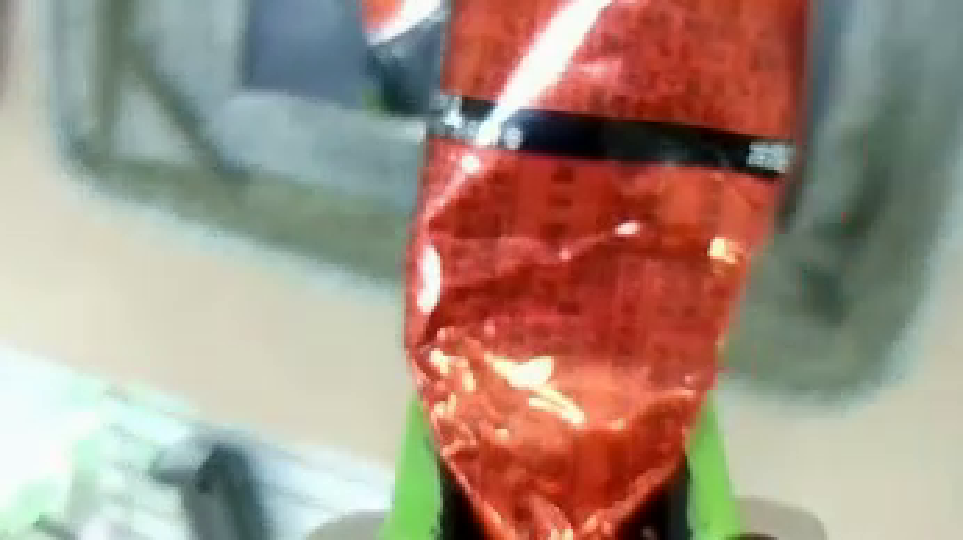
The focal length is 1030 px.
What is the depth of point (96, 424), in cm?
64.9
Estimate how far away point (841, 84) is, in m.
0.313
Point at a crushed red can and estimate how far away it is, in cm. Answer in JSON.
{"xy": [624, 70], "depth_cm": 12.5}
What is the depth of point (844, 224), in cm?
32.2
